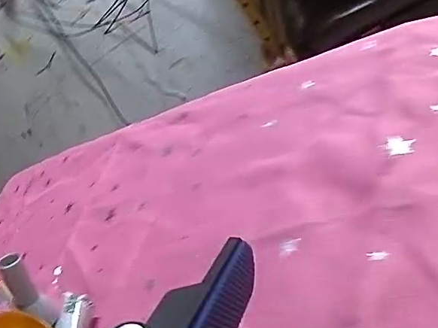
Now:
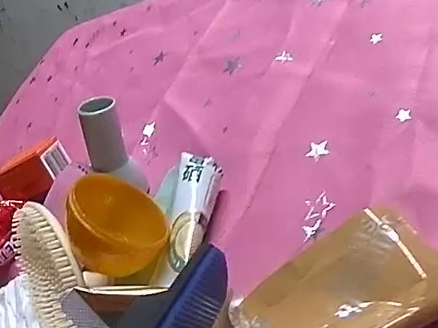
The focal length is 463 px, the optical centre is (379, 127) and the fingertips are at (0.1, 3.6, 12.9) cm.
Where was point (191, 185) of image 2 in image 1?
[71, 316]
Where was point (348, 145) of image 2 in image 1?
[167, 279]
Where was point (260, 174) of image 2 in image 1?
[117, 303]
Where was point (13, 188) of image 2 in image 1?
out of view
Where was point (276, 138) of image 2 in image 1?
[128, 275]
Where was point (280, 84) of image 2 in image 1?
[135, 231]
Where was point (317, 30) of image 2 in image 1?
[163, 180]
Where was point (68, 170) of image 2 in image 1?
[2, 305]
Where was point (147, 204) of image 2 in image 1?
out of view
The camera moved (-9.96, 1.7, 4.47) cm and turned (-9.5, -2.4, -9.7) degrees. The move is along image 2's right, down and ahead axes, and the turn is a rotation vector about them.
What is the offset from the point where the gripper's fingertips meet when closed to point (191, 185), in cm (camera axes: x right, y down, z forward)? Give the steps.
In image 1: (71, 316)
Lens distortion: too large to triangulate
Estimated depth ≈ 17.1 cm
Right of the camera ≈ -7.4 cm
Down from the camera ≈ 2.3 cm
From the fingertips = (right, down, depth) - fingertips = (-7.4, 2.3, 17.1) - (0.1, 3.6, 12.9) = (-7.5, -1.3, 4.2) cm
If I closed now, would that point be between the fingertips? no
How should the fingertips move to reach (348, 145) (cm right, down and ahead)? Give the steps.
In image 1: (167, 279)
Lens distortion: too large to triangulate
Estimated depth ≈ 18.5 cm
Right of the camera = (x - centre x) × depth / focal length = (348 - 379) × 18.5 / 463 = -1.2 cm
Down from the camera = (y - centre y) × depth / focal length = (145 - 127) × 18.5 / 463 = 0.7 cm
From the fingertips = (right, down, depth) - fingertips = (-1.2, 0.7, 18.5) - (0.1, 3.6, 12.9) = (-1.3, -2.9, 5.6) cm
If I closed now, would that point be between the fingertips? no
